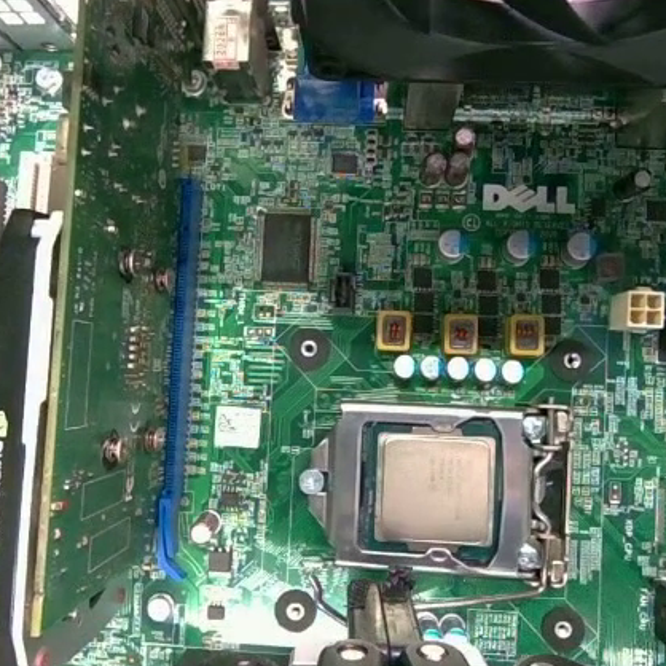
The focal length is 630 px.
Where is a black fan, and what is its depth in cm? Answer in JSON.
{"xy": [501, 18], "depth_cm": 12.4}
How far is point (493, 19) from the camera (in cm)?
12.5
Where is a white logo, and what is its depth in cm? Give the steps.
Location: (497, 196)
Edges: (483, 196), (567, 199)
Size in the image = √((567 − 483)² + (199 − 196)²) = 84 px
Actual size ≈ 2.4 cm
Distance from the camera = focal length × actual size ÷ size in the image = 630 × 2.4 ÷ 84 = 18.0 cm
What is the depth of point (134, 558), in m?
0.15
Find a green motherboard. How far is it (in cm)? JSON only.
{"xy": [327, 239], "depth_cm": 18.5}
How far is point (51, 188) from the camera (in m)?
0.17
